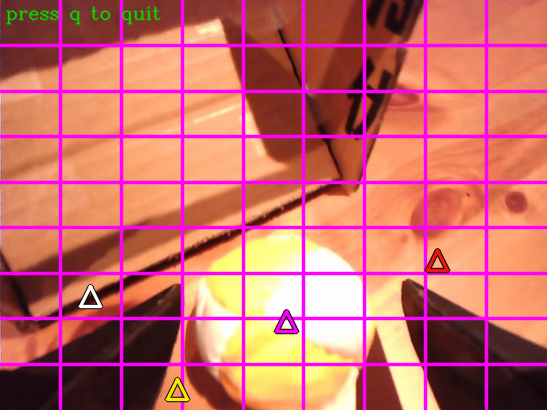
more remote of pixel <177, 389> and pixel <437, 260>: pixel <437, 260>
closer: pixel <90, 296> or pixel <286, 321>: pixel <286, 321>
